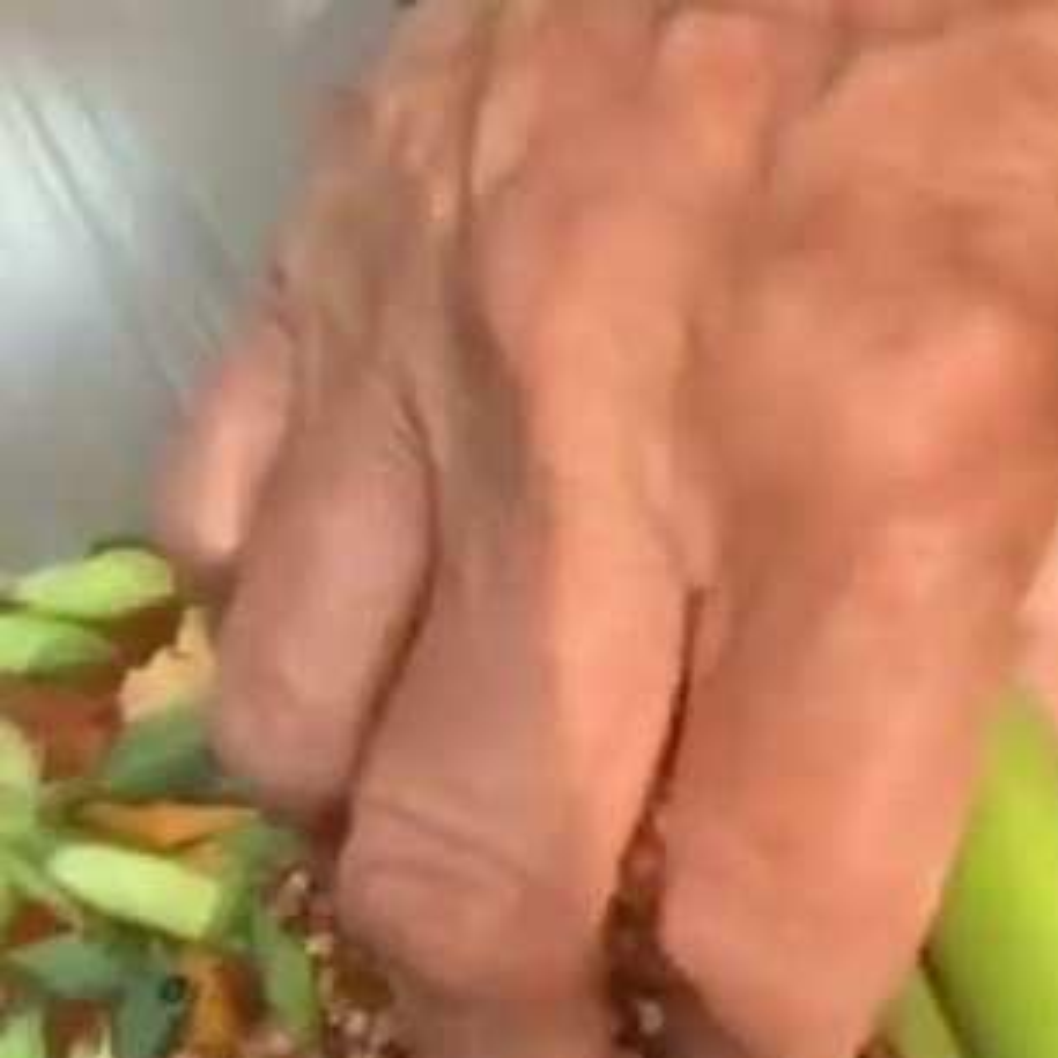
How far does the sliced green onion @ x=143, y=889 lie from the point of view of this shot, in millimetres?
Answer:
The depth is 653mm.
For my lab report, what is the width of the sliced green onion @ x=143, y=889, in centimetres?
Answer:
Around 0.7cm across.
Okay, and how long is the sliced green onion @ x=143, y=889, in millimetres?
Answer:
My estimate is 20mm.
